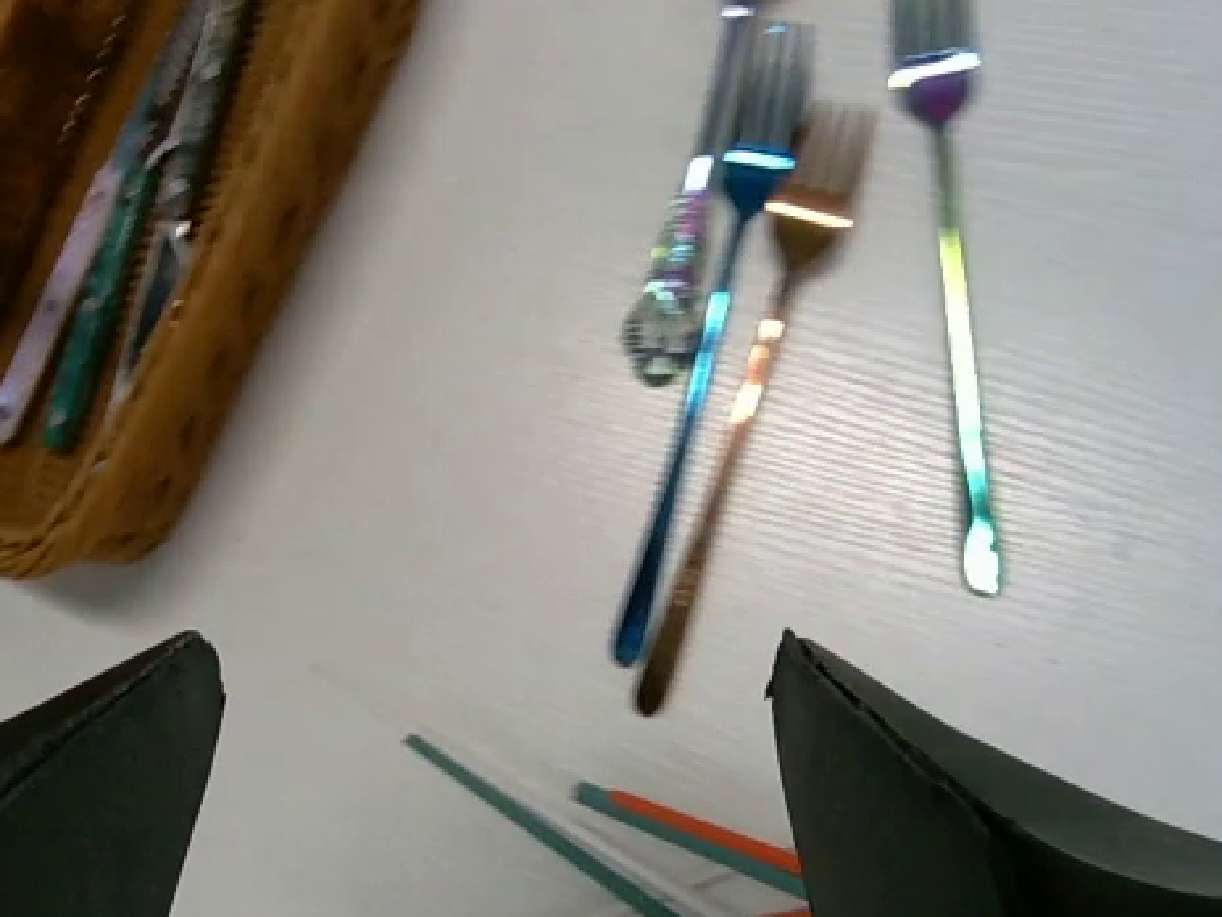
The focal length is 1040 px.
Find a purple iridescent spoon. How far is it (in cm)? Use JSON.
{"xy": [680, 267], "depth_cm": 34.6}
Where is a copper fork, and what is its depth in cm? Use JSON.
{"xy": [809, 209], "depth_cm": 33.1}
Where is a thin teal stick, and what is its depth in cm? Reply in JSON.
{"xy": [533, 823], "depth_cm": 34.6}
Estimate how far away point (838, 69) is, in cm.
34.2
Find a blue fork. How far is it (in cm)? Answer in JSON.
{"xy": [780, 64], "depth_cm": 34.5}
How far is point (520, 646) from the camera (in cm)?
35.4
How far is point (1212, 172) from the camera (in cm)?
30.8
